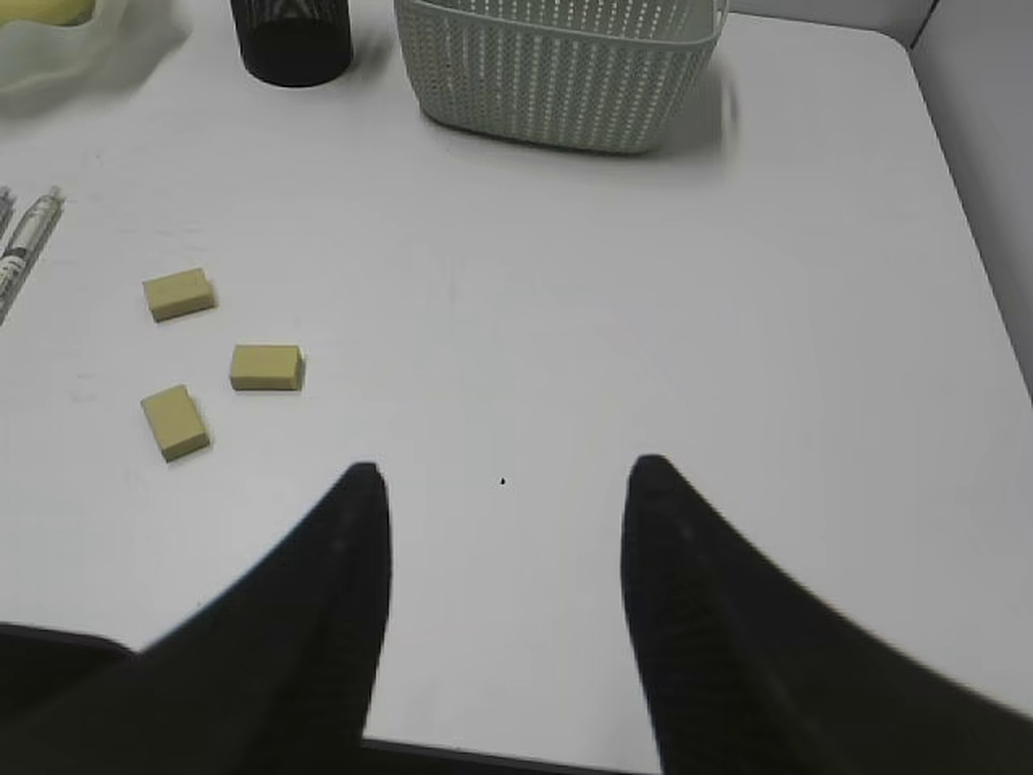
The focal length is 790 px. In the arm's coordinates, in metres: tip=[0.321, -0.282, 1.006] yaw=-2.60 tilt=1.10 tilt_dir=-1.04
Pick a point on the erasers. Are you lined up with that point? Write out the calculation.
Erasers: pixel (265, 367)
Spot straight below the gripper: below the image
Offset right in the image ≈ -0.109 m
Offset up in the image ≈ 0.185 m
Image right, in the arm's axes = (cos(yaw), sin(yaw)) = (cos(-2.60), sin(-2.60)) = (-0.857, -0.516)
Image up, in the arm's axes = (-sin(yaw), cos(yaw)) = (0.516, -0.857)
Move = offset right * image right + offset up * image up = -0.109 * (-0.857, -0.516) + 0.185 * (0.516, -0.857) = (0.189, -0.102) m
Goal = tip + move = (0.321, -0.282) + (0.189, -0.102) = (0.510, -0.384) m
Distance to move = sqrt(0.189^2 + (-0.102)^2) = 0.215 m
Lined up (within 0.02 m)? 0.215 >= 0.02, so no
